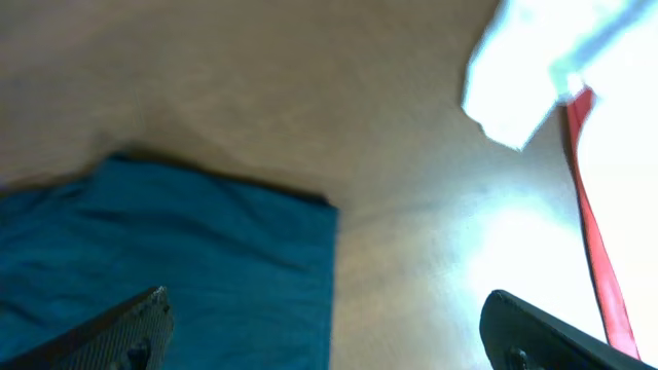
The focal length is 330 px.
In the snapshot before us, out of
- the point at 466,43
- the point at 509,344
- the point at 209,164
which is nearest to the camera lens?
the point at 509,344

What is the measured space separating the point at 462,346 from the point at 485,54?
0.297 m

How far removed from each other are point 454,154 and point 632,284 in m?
0.225

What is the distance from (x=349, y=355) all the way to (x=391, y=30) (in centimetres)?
33.5

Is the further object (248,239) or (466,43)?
(248,239)

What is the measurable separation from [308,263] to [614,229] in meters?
0.302

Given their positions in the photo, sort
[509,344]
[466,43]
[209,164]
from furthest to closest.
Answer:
[209,164] → [466,43] → [509,344]

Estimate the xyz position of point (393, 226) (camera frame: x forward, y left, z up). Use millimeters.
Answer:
(334, -67, -43)

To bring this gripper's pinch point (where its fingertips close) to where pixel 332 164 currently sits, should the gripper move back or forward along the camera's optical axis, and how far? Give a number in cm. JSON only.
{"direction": "forward", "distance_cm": 23.1}

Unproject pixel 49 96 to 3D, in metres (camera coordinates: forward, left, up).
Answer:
(0.329, 0.275, 0.087)

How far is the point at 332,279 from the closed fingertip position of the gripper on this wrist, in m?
0.260

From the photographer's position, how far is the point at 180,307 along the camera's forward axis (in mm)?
356

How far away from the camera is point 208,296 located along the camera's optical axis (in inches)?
13.90

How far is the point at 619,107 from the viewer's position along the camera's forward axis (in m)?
0.300

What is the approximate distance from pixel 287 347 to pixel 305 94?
269 mm

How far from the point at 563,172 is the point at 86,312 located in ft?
1.678

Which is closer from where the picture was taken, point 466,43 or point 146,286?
point 466,43

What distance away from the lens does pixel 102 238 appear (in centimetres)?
34.7

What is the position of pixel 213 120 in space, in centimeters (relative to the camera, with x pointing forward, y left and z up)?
(32.5, 11.0, 6.1)

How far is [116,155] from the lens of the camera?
337 mm

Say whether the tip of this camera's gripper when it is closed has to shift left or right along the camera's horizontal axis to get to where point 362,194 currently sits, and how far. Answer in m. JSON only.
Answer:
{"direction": "right", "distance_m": 0.036}

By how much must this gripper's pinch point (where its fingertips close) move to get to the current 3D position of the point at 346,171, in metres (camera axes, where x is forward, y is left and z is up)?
(0.232, -0.021, 0.047)

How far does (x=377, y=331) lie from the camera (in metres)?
0.358

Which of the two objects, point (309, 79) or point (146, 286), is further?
point (146, 286)

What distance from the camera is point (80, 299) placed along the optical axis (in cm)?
35.8

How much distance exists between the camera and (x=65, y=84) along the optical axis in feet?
1.070

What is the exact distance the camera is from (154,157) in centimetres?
33.5
